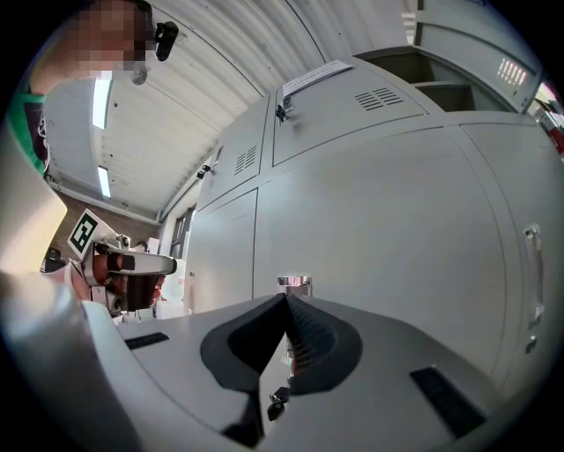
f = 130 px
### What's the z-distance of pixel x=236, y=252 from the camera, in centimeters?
Roughly 21.0 centimeters from the viewpoint.

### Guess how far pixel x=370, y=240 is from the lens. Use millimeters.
112 millimeters, roughly.

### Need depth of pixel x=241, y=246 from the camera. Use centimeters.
Roughly 20.6 centimeters.

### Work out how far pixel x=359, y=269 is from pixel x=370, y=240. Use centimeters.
Just about 2.9 centimeters.

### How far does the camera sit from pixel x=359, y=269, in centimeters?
Depth: 11.1 centimeters.

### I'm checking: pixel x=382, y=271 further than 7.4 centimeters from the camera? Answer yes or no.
yes

